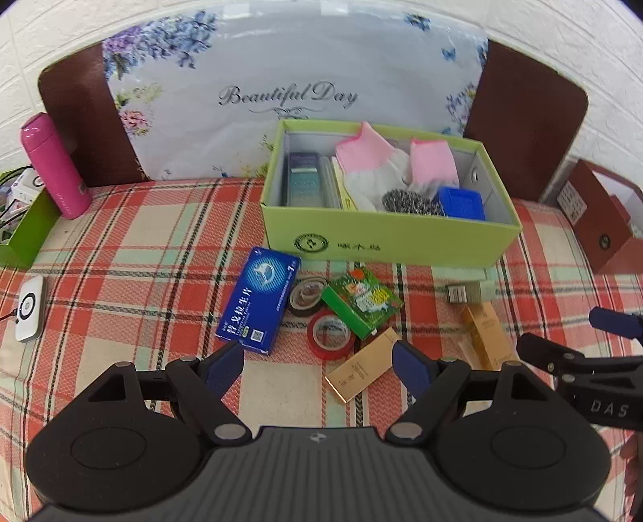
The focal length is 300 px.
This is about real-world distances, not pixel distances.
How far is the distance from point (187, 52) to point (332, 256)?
306 millimetres

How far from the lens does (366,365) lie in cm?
25.8

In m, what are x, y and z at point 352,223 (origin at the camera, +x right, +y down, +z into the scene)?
(0.034, -0.047, 0.281)

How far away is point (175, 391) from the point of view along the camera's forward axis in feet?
0.26

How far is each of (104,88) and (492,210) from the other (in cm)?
54.7

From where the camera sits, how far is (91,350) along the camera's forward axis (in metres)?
0.27

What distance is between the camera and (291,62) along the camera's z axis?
28.3 centimetres

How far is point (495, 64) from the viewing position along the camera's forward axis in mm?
253

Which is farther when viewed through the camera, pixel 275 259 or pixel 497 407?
pixel 275 259

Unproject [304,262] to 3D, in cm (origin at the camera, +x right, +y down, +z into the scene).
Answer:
(-1.5, -1.1, 34.0)

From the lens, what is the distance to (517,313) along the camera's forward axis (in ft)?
1.03

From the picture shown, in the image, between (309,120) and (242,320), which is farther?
(309,120)

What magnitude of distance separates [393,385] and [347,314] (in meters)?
0.09

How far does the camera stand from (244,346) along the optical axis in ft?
0.90

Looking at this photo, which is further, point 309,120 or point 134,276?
point 309,120

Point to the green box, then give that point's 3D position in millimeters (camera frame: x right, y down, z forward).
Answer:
(386, 241), at (72, -32, 304)

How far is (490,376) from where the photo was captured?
84mm

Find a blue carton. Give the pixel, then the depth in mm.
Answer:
(259, 299), 295 mm

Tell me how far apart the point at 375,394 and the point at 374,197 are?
21.7 cm
